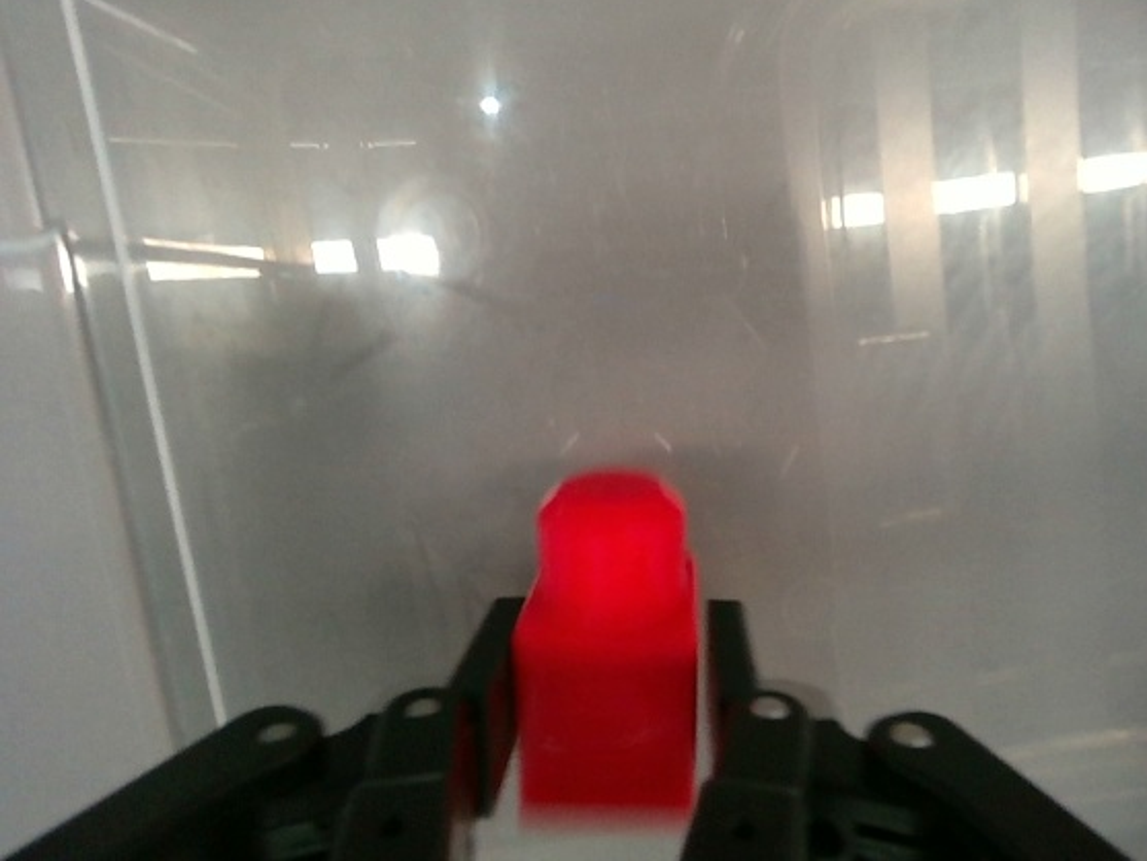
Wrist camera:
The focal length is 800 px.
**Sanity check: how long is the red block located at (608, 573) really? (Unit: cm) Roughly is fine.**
Roughly 6 cm at its longest.

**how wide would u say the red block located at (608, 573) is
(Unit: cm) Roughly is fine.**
3 cm or so.

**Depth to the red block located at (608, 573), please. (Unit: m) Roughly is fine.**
Looks like 0.14 m.

